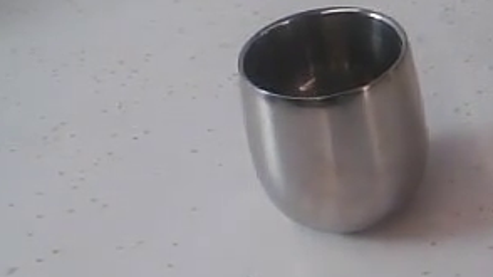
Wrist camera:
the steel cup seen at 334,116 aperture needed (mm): 71
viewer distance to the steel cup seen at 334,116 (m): 0.305
